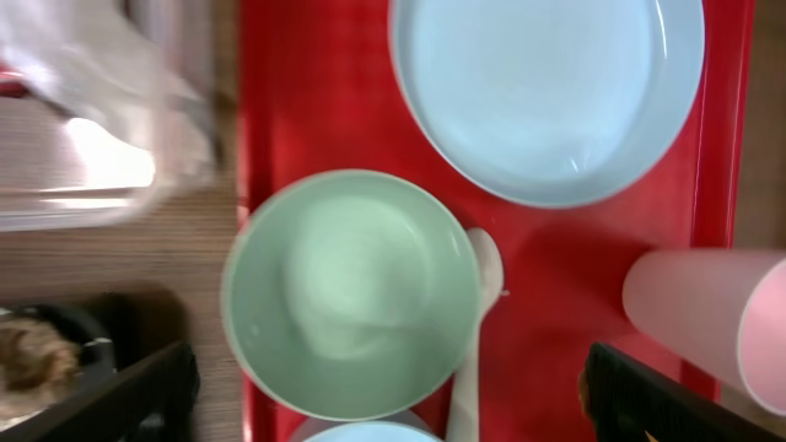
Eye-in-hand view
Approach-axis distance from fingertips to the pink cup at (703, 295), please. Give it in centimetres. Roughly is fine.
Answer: 9 centimetres from the fingertips.
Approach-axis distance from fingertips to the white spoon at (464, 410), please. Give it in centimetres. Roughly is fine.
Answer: 10 centimetres from the fingertips.
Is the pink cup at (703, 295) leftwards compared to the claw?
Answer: Nope.
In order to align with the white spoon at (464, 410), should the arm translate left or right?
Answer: Right!
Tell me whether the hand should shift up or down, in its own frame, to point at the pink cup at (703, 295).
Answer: In the tool frame, pointing straight at the pink cup at (703, 295) requires the gripper to move down.
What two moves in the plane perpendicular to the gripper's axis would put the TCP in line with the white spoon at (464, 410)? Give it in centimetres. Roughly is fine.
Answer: Move 4 centimetres to the right and 14 centimetres down.
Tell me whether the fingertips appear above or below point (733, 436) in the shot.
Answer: In the shot, the fingertips are above point (733, 436).
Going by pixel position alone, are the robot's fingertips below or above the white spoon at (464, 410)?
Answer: In the photo, the robot's fingertips are above the white spoon at (464, 410).
